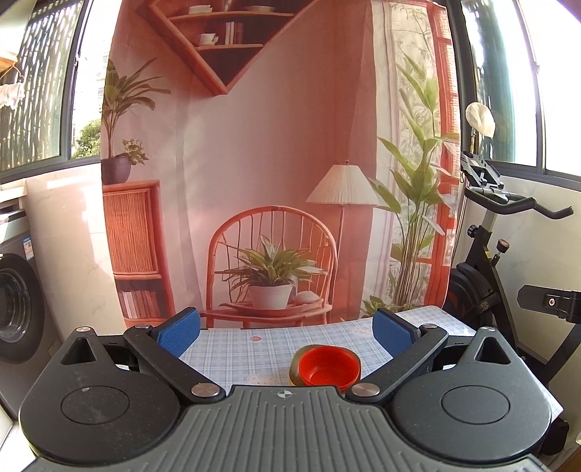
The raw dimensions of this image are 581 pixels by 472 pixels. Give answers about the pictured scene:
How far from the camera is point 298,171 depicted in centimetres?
75.9

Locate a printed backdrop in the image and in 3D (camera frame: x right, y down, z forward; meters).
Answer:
[276,145], at (-0.022, -0.280, 0.728)

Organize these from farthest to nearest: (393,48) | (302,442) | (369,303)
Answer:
1. (369,303)
2. (393,48)
3. (302,442)

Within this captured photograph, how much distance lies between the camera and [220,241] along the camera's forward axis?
78.4 cm

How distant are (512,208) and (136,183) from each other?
107.8 centimetres

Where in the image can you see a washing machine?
(18, 309)

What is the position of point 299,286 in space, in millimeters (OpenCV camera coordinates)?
(48, 133, 872)

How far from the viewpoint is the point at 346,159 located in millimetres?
770

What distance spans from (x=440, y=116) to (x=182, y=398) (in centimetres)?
105.1

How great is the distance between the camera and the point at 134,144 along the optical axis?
65.8cm

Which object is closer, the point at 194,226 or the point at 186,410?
the point at 186,410

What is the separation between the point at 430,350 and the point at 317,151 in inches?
29.24

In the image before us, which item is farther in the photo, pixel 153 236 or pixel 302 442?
pixel 153 236

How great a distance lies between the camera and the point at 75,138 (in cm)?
94.9

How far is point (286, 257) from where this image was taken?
2.731ft

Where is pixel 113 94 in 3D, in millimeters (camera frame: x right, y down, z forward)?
(-513, -454, 599)

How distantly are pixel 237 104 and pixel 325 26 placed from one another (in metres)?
0.388

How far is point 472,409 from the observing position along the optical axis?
0.043 meters

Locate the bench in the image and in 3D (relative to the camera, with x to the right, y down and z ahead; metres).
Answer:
(232, 352), at (-0.125, 0.262, 0.618)

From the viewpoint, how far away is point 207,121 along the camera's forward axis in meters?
0.678
